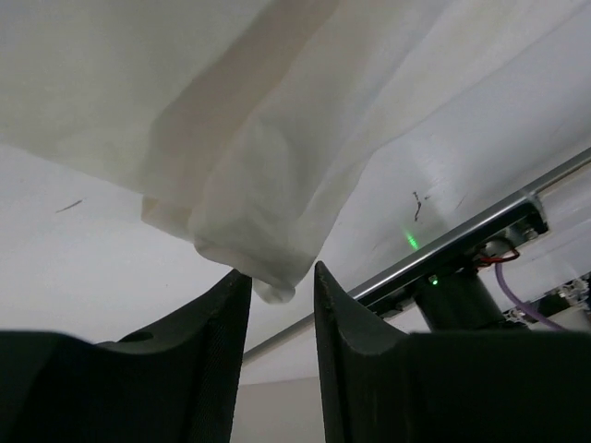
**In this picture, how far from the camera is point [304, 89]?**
10.8 centimeters

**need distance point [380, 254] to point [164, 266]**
16.3 centimeters

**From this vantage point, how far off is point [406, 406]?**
3.6 centimeters

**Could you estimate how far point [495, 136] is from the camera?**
19.9 centimeters

